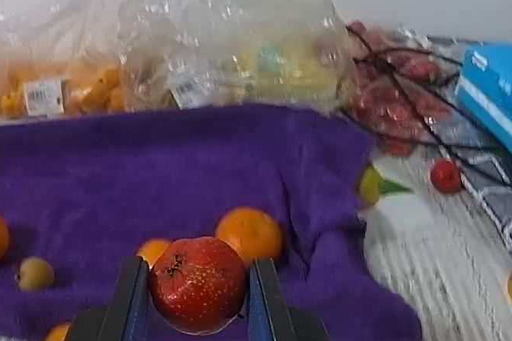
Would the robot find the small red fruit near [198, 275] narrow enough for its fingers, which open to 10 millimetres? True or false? false
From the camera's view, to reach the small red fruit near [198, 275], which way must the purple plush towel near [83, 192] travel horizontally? right
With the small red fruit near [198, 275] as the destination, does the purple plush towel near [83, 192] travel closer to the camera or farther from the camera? closer
